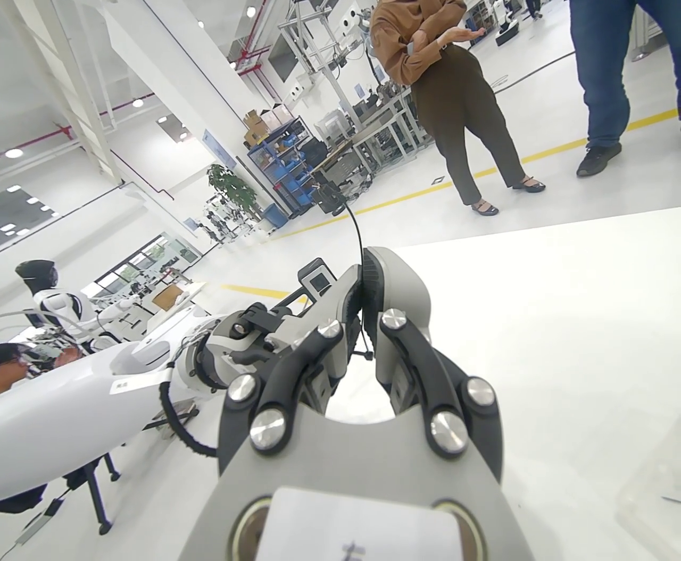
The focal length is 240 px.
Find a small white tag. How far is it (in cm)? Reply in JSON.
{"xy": [308, 525], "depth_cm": 4.5}
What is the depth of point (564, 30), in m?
3.312
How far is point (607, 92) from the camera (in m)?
1.167
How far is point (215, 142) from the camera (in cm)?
439.4
